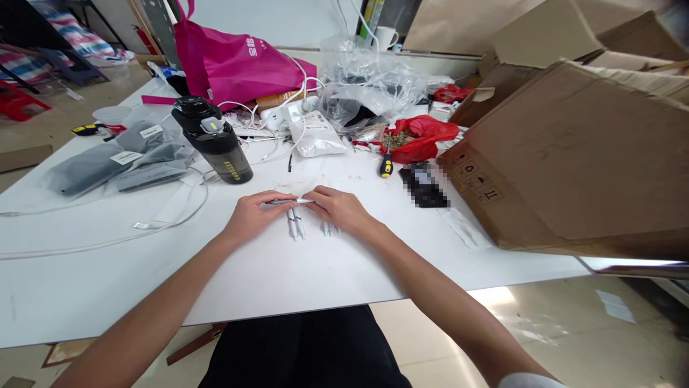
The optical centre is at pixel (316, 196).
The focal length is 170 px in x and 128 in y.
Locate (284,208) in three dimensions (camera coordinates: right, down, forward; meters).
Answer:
(-0.060, 0.029, 0.318)

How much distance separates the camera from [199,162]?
0.456 meters

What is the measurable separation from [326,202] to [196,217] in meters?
0.283

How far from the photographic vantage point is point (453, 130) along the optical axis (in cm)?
40.4

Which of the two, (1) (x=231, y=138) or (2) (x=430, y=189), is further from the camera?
(2) (x=430, y=189)

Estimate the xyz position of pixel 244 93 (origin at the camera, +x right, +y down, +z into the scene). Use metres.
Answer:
(-0.213, -0.408, 0.505)

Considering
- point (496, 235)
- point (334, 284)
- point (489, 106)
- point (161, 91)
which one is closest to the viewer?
point (334, 284)

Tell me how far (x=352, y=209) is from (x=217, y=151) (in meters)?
0.298

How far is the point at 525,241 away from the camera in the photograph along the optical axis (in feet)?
1.096

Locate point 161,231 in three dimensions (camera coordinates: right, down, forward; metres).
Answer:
(-0.307, 0.093, 0.335)

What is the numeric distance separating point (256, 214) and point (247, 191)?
148 mm

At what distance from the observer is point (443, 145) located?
598 mm

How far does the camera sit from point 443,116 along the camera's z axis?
0.706 metres

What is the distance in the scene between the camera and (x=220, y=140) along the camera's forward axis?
1.016 ft

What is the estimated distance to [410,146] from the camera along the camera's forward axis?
470 millimetres

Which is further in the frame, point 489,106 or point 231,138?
point 489,106

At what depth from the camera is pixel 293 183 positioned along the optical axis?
0.435m

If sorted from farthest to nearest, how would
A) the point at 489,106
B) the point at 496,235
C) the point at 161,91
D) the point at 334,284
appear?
the point at 161,91, the point at 489,106, the point at 496,235, the point at 334,284

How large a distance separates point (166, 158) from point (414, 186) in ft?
2.085

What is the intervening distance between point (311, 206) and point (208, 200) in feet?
0.797

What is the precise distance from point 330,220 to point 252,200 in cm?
14.7

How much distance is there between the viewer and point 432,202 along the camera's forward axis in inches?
16.62

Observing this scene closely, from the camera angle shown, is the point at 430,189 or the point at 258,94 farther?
the point at 258,94
